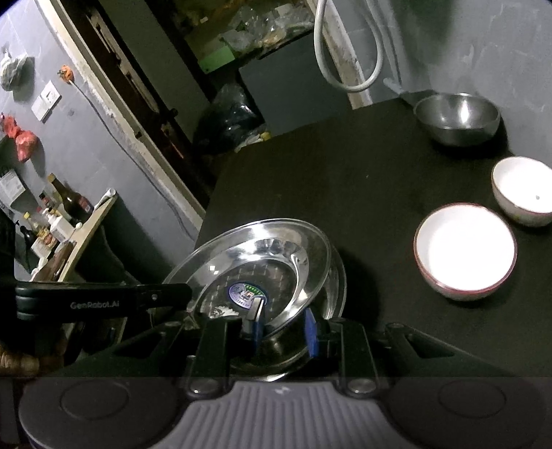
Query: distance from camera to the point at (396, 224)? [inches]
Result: 10 inches
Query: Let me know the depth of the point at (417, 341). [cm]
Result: 7 centimeters
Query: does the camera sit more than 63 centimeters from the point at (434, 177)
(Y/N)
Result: N
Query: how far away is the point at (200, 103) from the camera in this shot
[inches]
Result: 72 inches
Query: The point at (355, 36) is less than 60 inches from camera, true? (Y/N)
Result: Y
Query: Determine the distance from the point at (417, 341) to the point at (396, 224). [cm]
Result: 21 centimeters
